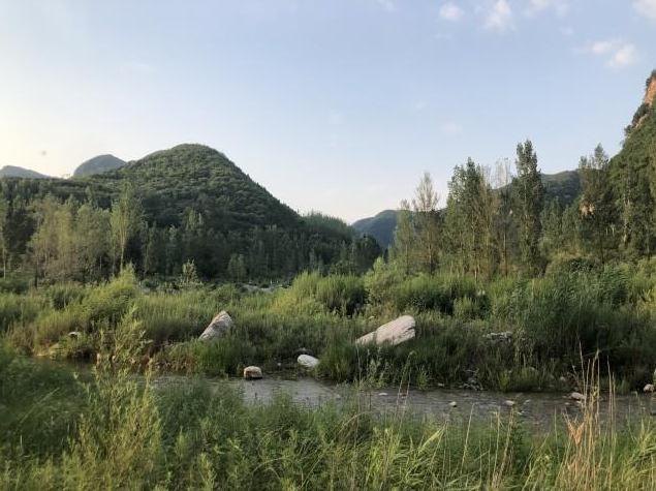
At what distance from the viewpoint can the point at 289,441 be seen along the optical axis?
114 inches

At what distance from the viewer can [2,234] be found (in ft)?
106

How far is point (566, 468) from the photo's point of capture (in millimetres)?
2744

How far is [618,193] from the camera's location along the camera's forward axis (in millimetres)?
36781

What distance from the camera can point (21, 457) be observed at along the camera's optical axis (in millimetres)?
2705

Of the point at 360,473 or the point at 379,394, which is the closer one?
the point at 360,473

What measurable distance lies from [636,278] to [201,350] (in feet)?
32.1

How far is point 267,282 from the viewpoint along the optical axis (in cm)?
5600

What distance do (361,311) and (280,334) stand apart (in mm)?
3073

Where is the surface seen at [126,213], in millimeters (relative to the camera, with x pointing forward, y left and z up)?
(25703, 10476, 1665)

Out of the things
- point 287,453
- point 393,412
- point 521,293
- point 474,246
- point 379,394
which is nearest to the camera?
point 287,453

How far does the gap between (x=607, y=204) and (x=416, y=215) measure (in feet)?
43.8

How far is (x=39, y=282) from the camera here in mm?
24688

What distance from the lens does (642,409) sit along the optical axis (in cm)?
508

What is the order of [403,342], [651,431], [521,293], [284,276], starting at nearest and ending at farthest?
[651,431], [403,342], [521,293], [284,276]

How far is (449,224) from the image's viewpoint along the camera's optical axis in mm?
28391

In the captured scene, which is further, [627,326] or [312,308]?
[312,308]

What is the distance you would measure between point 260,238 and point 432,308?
67883mm

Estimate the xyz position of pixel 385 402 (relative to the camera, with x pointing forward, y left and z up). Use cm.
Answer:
(552, -65, -175)

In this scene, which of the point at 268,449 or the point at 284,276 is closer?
the point at 268,449

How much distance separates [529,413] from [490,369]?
1.44 m

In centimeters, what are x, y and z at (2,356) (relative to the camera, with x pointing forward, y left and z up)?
(446, 293, -100)

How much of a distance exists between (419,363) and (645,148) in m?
40.0
